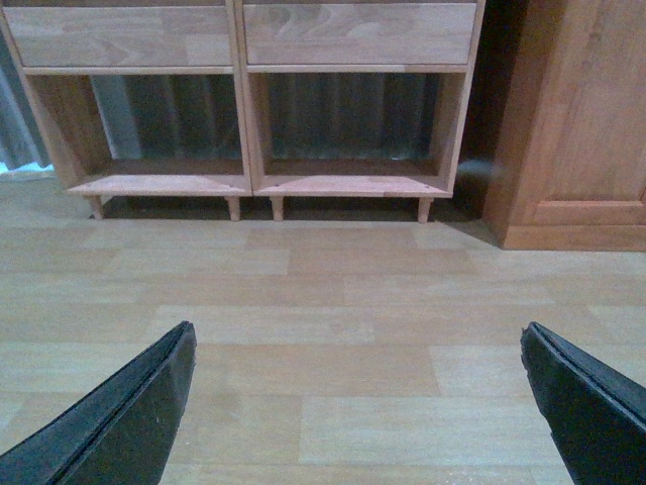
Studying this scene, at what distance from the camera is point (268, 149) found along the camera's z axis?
137.6 centimetres

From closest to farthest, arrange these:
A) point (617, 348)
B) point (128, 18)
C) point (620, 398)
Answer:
point (620, 398) < point (617, 348) < point (128, 18)

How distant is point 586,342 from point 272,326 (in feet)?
2.152

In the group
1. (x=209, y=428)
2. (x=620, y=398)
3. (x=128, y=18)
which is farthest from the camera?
(x=128, y=18)

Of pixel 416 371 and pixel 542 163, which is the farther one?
pixel 542 163

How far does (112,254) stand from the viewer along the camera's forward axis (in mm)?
1093

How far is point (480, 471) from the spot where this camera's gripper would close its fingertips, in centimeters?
63.5

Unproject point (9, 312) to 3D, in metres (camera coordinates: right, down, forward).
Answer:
(-0.701, 0.146, 0.889)

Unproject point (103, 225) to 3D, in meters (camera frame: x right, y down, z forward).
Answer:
(-0.674, -0.066, 1.225)

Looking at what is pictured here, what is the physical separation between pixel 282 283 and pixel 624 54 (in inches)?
37.64

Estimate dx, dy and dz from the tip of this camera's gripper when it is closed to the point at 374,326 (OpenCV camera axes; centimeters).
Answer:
(10.3, 14.8, 75.9)

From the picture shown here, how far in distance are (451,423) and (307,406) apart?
9.62 inches

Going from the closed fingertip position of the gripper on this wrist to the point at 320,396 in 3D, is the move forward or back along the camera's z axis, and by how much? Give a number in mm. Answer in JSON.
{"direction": "forward", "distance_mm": 615}

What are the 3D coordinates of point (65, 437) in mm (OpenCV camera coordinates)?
(-42, 31, 64)

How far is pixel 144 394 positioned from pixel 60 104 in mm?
1409

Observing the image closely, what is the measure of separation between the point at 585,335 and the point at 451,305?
27.7 centimetres

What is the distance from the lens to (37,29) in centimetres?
101.6

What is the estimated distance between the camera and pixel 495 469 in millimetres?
603

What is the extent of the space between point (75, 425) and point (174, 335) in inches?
1.09

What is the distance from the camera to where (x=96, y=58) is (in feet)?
3.452

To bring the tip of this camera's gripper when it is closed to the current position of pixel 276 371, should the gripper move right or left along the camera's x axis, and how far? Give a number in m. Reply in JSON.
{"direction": "left", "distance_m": 0.097}

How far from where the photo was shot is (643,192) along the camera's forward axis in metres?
1.082

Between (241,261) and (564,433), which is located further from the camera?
(241,261)

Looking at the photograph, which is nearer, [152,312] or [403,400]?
[403,400]

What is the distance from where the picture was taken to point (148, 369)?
8.0cm

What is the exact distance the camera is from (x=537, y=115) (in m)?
0.976

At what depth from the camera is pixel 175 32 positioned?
3.332ft
